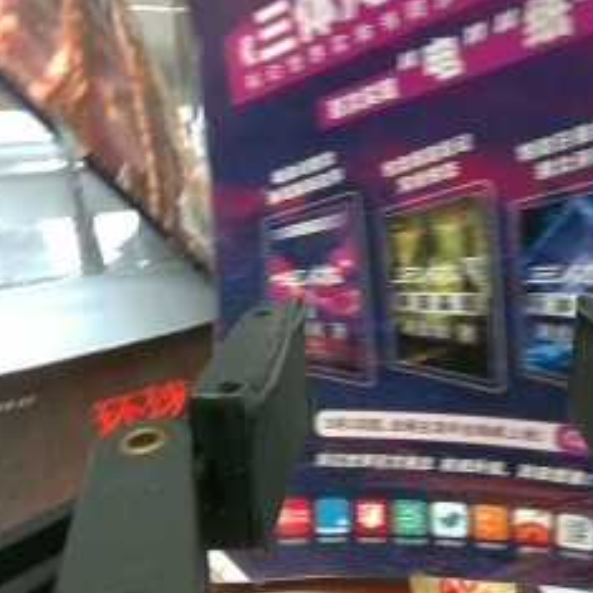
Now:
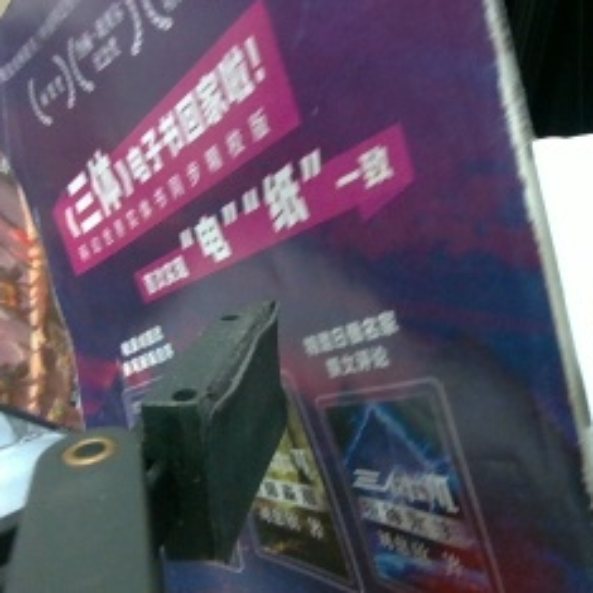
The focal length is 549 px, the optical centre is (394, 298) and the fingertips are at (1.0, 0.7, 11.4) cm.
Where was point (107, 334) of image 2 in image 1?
[257, 163]
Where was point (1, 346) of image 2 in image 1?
[129, 152]
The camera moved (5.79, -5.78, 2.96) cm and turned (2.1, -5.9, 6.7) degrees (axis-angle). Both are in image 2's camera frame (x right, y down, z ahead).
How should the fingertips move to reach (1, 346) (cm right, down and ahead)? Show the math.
Match in image 1: (129, 152)
Lens distortion: small
With the camera's turn undone = (129, 152) rotated by (-2.1, 5.9, -6.7) degrees = (184, 206)
Shift in x = 184 - 1 = 183 px
Pixels from centre = 184 - 394 = -210 px
Depth = (focal length · move right - pixels from centre · move ahead) / shift = (549 · 5.79 - (-210) · 2.96) / 183 = (3178.71 - (-621.6)) / 183 = 3800.31 / 183 = 20.8 cm
Right of the camera ≈ -15.1 cm
Down from the camera ≈ 1.9 cm
Offset = (right, down, depth) - fingertips = (-15.1, 1.9, 20.8) - (1.0, 0.7, 11.4) = (-16.1, 1.2, 9.4) cm
Between the fingers? no
